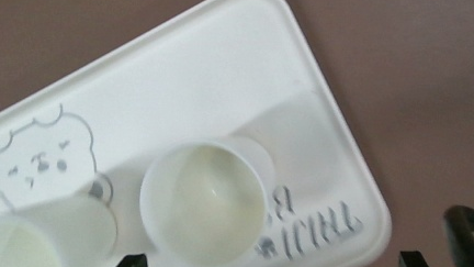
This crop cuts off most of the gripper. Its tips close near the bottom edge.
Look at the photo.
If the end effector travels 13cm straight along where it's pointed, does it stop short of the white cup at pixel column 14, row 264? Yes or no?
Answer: no
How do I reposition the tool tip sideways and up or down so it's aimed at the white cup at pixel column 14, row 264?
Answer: left by 17.2cm, down by 5.5cm
